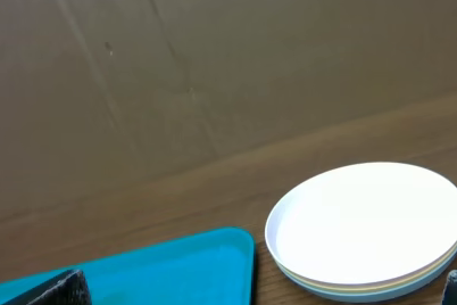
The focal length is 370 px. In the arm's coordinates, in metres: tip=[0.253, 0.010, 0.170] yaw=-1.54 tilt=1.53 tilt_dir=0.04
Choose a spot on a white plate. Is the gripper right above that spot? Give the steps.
White plate: at (370, 220)
Where the gripper would land: below the image
Error right in the image ≈ 0.051 m
Error up in the image ≈ 0.231 m
Image right, in the arm's axes = (cos(yaw), sin(yaw)) = (cos(-1.54), sin(-1.54)) = (0.031, -1.000)
Image up, in the arm's axes = (-sin(yaw), cos(yaw)) = (1.000, 0.031)
Move = error right · image right + error up · image up = 0.051 · (0.031, -1.000) + 0.231 · (1.000, 0.031) = (0.233, -0.044) m
Goal = tip + move = (0.253, 0.010) + (0.233, -0.044) = (0.486, -0.034) m
Length of the move = √(0.233² + (-0.044)²) = 0.237 m
Lined up (within 0.02 m)? 0.237 ≥ 0.02, so no
